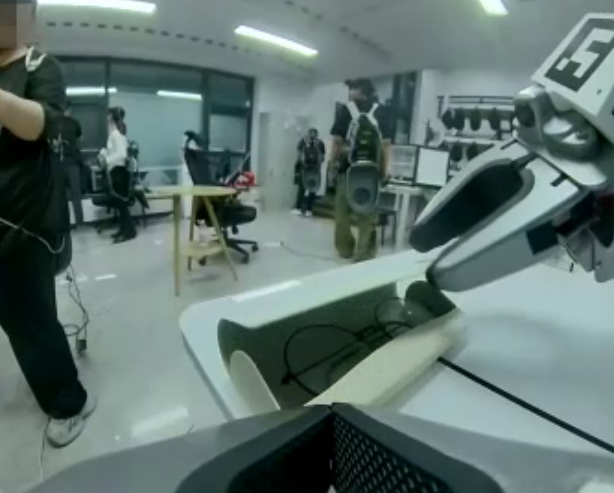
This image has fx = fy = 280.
Q: Which is closest to the camera between the spot at x=456, y=135 and the point at x=382, y=370?
A: point at x=382, y=370
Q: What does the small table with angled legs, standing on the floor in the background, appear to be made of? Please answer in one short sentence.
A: It appears to be made of light-coloured wood.
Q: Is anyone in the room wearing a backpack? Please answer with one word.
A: Yes
Q: How much farther into the scene does the spot at x=150, y=47 lie than the spot at x=489, y=335? Answer in meters. Number only.
A: 3.40
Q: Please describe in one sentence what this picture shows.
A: The picture shows a robotic gripper above a white work surface in a bright indoor room, with several people standing in the background.
